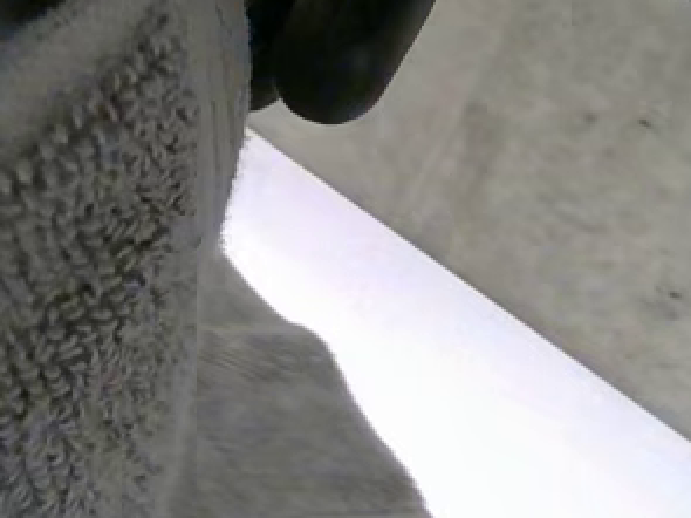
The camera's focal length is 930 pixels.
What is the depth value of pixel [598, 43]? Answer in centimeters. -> 64 centimeters
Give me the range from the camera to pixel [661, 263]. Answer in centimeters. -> 63 centimeters
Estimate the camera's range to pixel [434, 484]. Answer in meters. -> 0.48 meters
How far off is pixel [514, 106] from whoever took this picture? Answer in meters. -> 0.68 meters
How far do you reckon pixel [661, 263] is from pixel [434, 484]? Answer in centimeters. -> 26 centimeters
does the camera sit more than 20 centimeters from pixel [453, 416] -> yes
